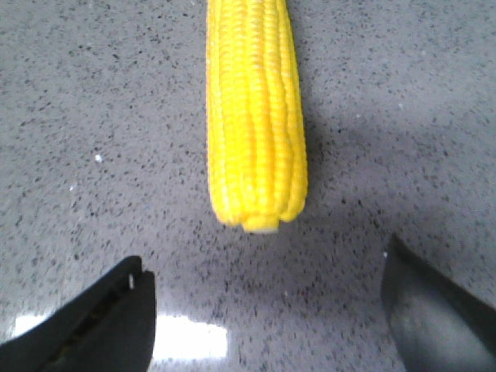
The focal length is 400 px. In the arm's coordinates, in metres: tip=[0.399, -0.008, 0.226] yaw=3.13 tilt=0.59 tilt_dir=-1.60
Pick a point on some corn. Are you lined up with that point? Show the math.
Corn: at (256, 109)
Going straight down, the gripper lands at: (265, 275)
Gap right in the image ≈ -0.004 m
Gap up in the image ≈ 0.079 m
Image right, in the arm's axes = (cos(yaw), sin(yaw)) = (cos(3.13), sin(3.13)) = (-1.000, 0.012)
Image up, in the arm's axes = (-sin(yaw), cos(yaw)) = (-0.012, -1.000)
Move = gap right · image right + gap up · image up = -0.004 · (-1.000, 0.012) + 0.079 · (-0.012, -1.000) = (0.003, -0.079) m
Target = tip + move = (0.399, -0.008) + (0.003, -0.079) = (0.402, -0.087) m
Distance to move = √(0.003² + (-0.079)²) = 0.079 m
Lined up (within 0.02 m)? 0.079 ≥ 0.02, so no
